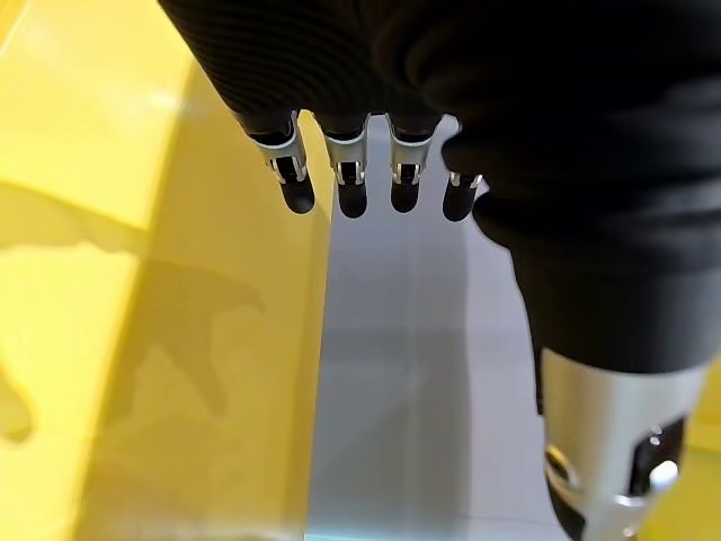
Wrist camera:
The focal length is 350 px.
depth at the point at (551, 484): 7.4 cm
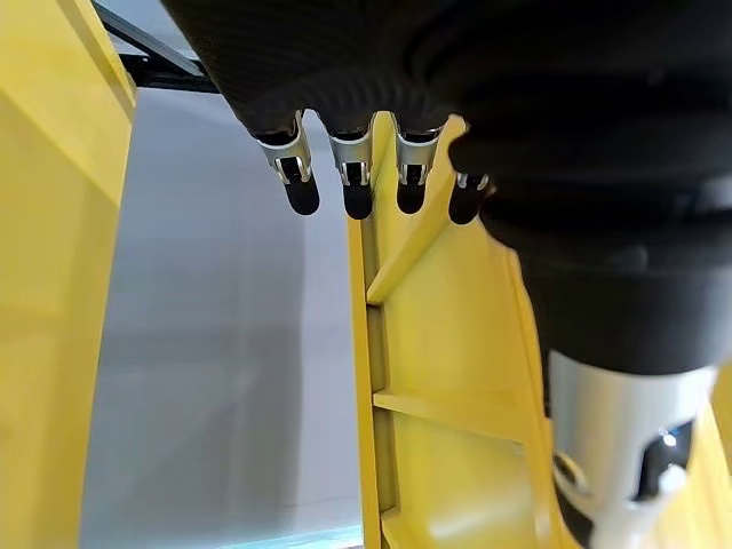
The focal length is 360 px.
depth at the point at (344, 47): 6.5 cm
